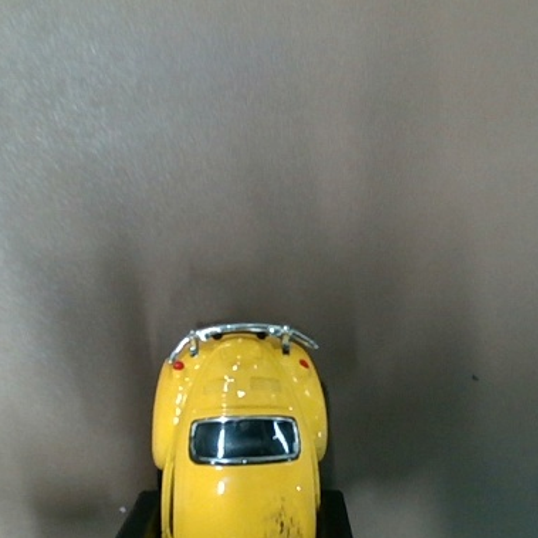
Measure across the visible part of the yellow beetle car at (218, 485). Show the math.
True size ≈ 3.8 cm
Edges: (161, 485), (318, 485)
Size in pixels = 318 - 161 = 157 px
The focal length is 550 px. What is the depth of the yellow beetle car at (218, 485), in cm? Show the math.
Depth = focal length · true size / size in pixels = 550 · 3.8 / 157 = 13.3 cm
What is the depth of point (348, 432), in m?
0.17
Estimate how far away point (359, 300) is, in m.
0.17
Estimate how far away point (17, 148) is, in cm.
14.3
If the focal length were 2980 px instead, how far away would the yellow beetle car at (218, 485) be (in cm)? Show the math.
Depth = focal length · true size / size in pixels = 2980 · 3.8 / 157 = 72.1 cm
